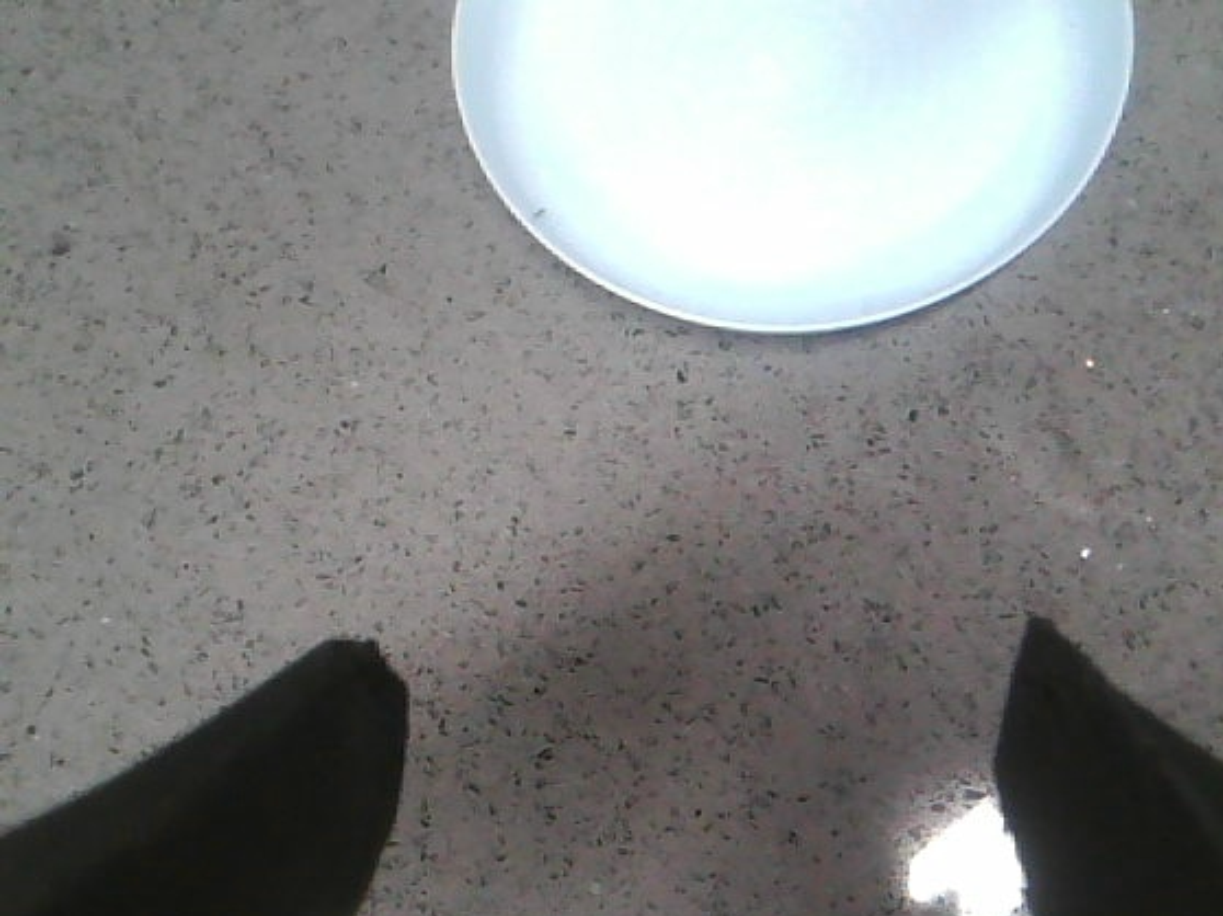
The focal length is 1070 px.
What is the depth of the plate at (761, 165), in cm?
28.0
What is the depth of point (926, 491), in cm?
27.4
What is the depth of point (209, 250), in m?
0.307
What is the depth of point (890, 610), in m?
0.266
